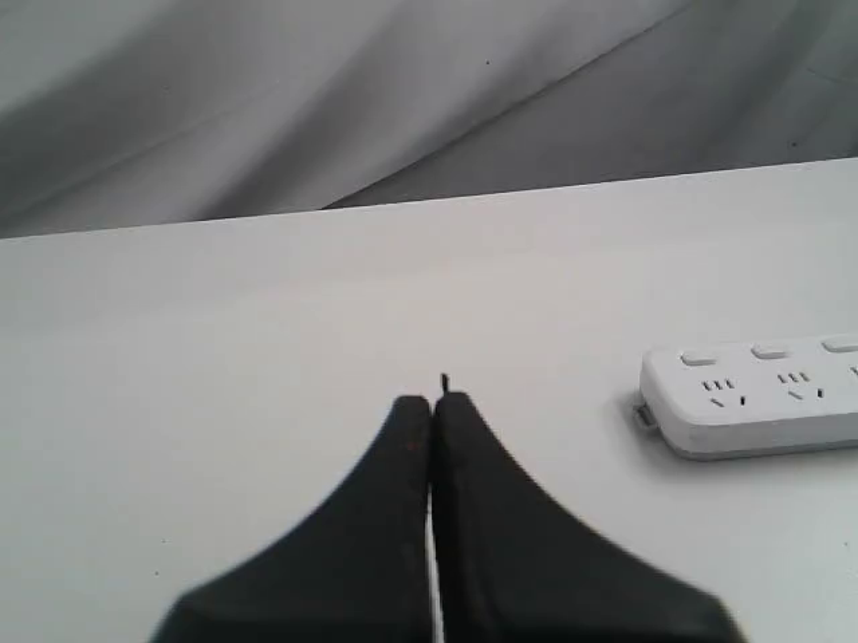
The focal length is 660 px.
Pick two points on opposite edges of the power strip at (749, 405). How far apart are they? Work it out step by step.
True span ≈ 6.3 cm
Edges: (744, 343), (753, 454)
Span in the image = √((753 - 744)² + (454 - 343)²) = 111 px
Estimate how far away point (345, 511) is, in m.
0.08
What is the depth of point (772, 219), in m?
0.58
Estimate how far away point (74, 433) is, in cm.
41.1
